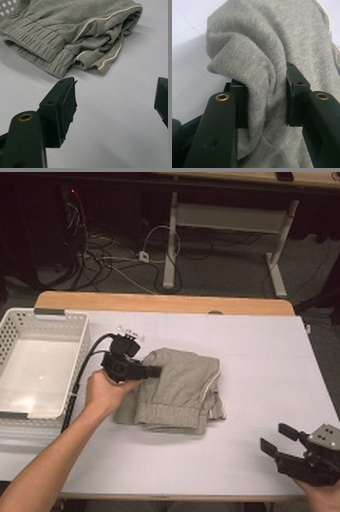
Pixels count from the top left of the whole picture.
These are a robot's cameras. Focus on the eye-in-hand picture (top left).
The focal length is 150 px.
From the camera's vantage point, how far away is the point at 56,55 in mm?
229

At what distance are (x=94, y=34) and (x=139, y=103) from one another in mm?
134

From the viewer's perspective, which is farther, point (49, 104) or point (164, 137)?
point (164, 137)

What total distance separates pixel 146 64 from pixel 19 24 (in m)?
0.221

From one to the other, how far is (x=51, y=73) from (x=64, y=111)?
0.562 feet

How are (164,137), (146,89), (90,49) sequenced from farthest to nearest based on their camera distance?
(90,49), (146,89), (164,137)

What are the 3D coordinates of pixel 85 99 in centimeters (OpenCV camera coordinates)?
(0.3, 1.9, 19.5)

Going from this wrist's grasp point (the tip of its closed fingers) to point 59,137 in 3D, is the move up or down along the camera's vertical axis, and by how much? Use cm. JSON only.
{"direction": "down", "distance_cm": 2.0}

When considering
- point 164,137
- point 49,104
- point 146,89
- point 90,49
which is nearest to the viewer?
point 49,104

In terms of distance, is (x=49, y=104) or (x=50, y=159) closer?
(x=49, y=104)

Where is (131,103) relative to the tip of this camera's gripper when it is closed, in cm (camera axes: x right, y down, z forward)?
(3.3, 1.7, 6.5)

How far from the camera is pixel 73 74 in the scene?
9.14 inches

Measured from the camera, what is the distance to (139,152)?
0.137 metres

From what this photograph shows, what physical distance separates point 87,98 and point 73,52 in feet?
0.247

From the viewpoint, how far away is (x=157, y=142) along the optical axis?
0.139 m

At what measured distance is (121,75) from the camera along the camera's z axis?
0.689 feet

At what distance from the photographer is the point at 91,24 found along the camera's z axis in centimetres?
24.3

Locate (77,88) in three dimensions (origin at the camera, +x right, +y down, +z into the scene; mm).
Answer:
(-8, 6, 211)

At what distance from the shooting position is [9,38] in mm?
269

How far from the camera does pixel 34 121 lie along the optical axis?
68 millimetres

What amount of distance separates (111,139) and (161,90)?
0.085 m

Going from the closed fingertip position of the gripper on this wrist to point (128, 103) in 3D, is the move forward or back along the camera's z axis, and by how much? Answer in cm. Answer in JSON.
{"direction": "forward", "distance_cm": 6.7}

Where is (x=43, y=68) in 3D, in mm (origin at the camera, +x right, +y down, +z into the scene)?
(-61, -24, 240)

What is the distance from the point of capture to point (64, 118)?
0.080m

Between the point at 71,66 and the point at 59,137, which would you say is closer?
the point at 59,137

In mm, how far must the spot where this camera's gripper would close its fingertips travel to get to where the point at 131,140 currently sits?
66

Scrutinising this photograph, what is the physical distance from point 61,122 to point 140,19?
0.315 meters
